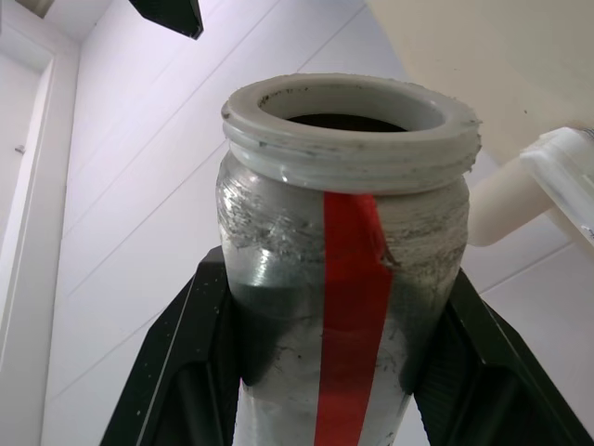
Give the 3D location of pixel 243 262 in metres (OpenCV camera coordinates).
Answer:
(-0.009, 0.006, 0.062)

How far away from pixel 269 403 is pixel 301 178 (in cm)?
5.1

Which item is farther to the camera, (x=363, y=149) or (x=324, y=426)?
(x=324, y=426)

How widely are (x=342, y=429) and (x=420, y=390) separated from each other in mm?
19

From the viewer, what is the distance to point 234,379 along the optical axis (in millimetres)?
73

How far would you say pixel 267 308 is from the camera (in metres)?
0.062

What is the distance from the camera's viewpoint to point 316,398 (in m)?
0.071

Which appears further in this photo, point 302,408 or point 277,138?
point 302,408

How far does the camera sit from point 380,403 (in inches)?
2.88

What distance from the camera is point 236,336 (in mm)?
73

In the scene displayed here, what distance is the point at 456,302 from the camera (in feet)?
0.222

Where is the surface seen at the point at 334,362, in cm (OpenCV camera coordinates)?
(0.7, 2.5, 6.5)

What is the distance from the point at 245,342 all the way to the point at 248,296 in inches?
0.50

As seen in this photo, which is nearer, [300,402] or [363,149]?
[363,149]

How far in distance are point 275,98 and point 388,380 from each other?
5.6 centimetres

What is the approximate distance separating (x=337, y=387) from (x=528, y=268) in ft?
1.815

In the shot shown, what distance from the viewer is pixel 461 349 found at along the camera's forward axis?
0.201ft

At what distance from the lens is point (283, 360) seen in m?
0.067

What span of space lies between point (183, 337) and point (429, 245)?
0.139 feet

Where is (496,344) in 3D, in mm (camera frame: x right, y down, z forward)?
(33, 20, 60)

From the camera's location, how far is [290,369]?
0.068 m
